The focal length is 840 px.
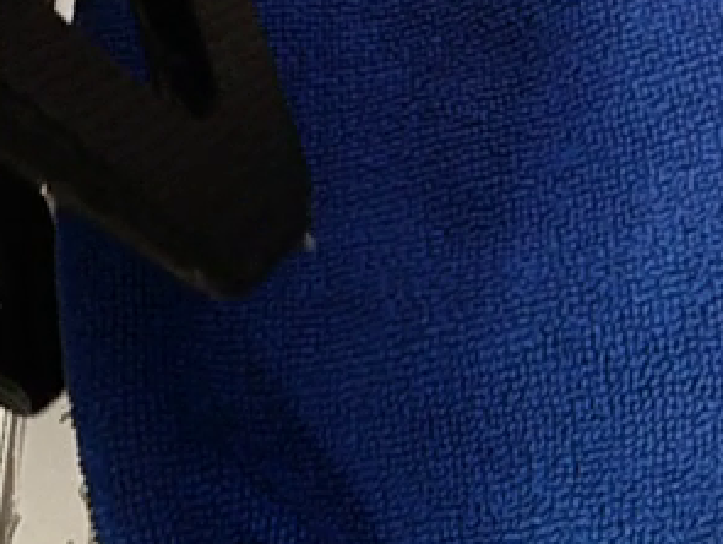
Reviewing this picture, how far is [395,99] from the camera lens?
11.2cm

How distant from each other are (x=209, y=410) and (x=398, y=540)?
2.9 cm

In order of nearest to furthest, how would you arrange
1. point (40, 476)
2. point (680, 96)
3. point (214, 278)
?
point (214, 278) < point (680, 96) < point (40, 476)

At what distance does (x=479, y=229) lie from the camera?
10.5 cm

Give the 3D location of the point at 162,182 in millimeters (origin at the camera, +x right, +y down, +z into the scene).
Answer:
(-17, -8, 72)

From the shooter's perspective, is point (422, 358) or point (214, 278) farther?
point (422, 358)

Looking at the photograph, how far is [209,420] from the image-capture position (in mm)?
102

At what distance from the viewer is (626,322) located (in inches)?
3.71

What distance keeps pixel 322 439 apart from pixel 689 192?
0.054 meters

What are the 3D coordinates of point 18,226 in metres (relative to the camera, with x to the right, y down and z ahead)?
(-0.050, -0.007, 0.115)

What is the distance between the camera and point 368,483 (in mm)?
101

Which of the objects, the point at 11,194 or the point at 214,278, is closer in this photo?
the point at 214,278

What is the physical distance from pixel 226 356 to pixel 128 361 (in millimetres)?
13

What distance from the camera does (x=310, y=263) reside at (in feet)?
0.358

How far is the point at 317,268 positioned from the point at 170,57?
0.123 feet

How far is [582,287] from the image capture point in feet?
0.320

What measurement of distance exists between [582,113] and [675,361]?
0.107 feet

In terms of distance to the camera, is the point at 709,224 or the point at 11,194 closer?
the point at 709,224

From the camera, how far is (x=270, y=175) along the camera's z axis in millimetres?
82

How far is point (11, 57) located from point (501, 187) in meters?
0.063

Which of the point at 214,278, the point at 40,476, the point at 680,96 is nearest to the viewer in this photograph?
the point at 214,278

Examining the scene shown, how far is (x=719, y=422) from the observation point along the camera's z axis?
0.287 feet

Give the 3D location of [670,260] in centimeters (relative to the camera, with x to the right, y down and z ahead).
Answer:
(3.6, -0.2, 9.3)
